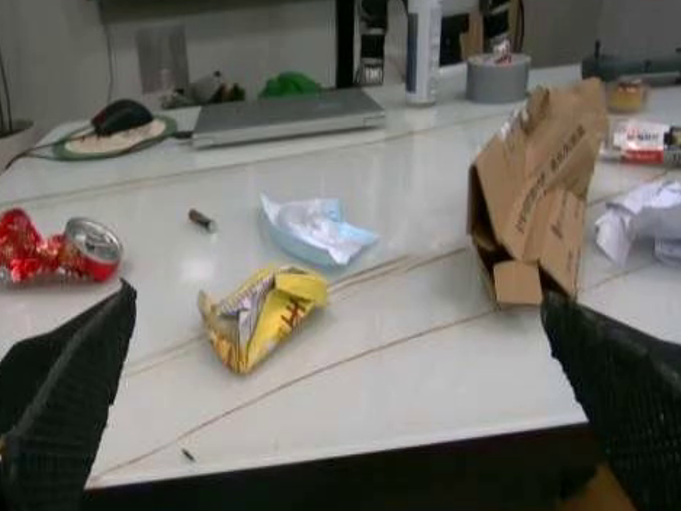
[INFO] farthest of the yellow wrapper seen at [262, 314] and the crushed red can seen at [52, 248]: The crushed red can
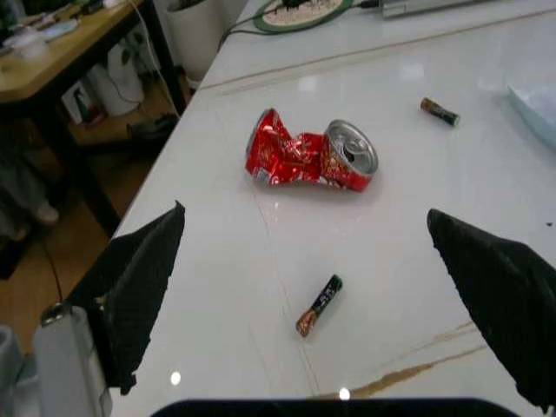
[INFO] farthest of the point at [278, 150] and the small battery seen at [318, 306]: The point at [278, 150]
